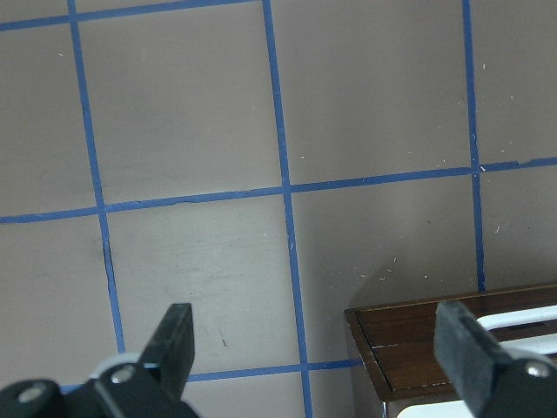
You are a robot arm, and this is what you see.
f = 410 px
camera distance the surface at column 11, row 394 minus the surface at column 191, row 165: -42.1 cm
